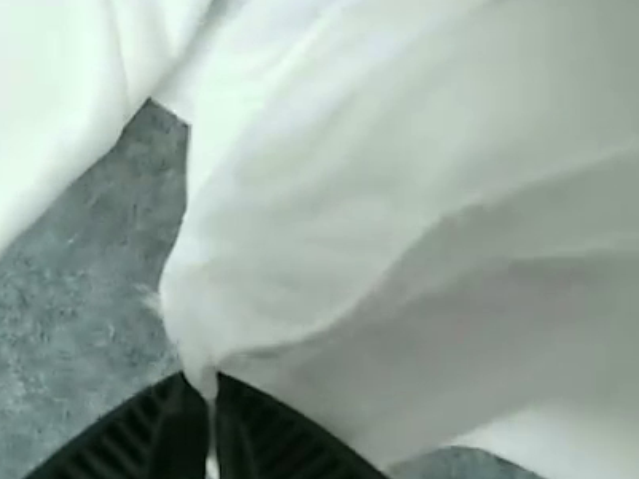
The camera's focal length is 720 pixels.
The camera is separated from point (187, 459) by 117 mm.
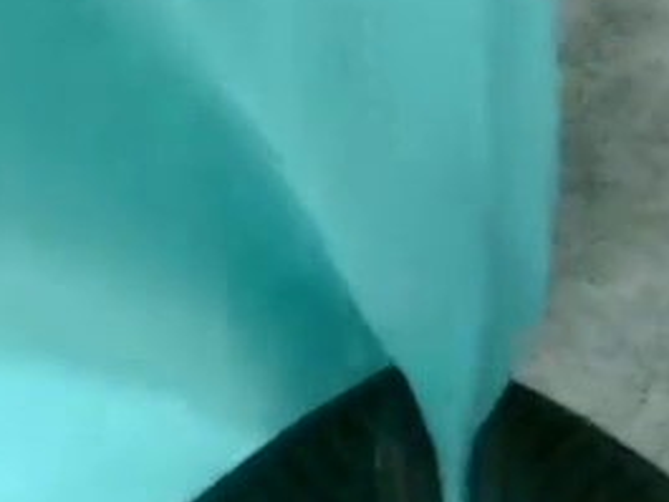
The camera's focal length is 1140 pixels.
The camera is separated from point (130, 51) by 112 mm.
